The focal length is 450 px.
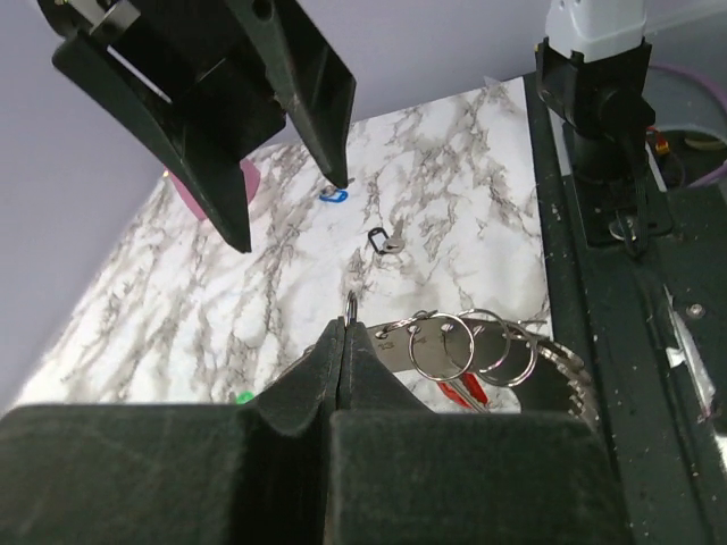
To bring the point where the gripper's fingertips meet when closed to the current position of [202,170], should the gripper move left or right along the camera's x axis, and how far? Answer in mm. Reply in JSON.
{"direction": "left", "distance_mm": 76}

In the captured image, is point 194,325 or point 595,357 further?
point 194,325

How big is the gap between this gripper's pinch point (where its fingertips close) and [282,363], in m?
0.34

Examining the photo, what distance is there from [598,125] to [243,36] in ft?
0.99

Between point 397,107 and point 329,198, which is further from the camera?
point 397,107

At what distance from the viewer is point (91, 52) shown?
19.8 cm

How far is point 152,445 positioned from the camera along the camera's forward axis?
32 millimetres

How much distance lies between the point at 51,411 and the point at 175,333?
58.5cm

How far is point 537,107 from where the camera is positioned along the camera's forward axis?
583mm

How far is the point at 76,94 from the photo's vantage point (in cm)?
77.4

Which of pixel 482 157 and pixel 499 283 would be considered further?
pixel 482 157

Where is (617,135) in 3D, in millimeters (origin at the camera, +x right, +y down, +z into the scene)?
(215, -122, 378)

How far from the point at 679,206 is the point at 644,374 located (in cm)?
17.5

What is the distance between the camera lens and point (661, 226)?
0.39 m

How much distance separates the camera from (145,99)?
21.2 cm

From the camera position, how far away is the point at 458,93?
678mm

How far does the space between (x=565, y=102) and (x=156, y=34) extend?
0.32m

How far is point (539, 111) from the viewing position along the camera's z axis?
57.7 centimetres

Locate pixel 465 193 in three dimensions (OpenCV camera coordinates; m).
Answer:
(0.117, -0.100, 0.529)

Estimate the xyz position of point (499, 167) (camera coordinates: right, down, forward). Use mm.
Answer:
(160, -133, 536)

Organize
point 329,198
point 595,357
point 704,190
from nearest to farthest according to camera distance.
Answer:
point 595,357
point 704,190
point 329,198

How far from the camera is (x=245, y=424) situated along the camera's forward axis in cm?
3.9

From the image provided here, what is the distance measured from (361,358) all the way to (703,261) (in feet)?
1.24

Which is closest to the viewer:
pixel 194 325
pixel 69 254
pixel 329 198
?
pixel 194 325

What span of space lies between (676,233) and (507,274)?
14.8cm

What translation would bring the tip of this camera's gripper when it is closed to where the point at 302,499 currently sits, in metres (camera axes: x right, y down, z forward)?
(-0.002, 0.010, -0.091)

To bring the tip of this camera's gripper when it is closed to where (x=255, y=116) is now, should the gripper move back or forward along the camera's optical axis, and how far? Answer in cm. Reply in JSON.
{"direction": "forward", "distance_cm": 10.1}
